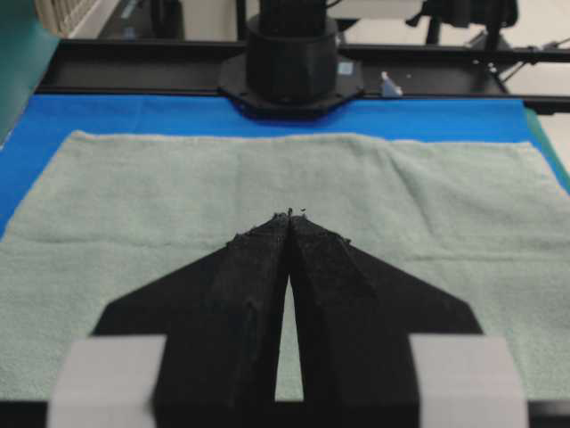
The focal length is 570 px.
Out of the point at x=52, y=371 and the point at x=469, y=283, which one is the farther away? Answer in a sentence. Comparing how far the point at x=52, y=371 and the point at x=469, y=283 are from the camera, the farther is the point at x=469, y=283.
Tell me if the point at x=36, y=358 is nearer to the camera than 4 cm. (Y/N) N
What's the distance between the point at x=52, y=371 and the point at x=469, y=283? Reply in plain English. Straight-line distance, the point at x=52, y=371 to the point at x=469, y=283: 8.0 cm.
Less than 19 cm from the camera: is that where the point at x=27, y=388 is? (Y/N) Y
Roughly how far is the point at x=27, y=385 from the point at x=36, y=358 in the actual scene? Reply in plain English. Straight-line distance, the point at x=27, y=385 to the point at x=36, y=358: 0.4 cm.
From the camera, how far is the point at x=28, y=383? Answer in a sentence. Seen from the camera, the point at x=28, y=383 lies at a depth of 8.7 cm.
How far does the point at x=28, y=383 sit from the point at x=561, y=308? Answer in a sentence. From the point at x=561, y=308 to the point at x=28, y=383 it is 8.7 cm.
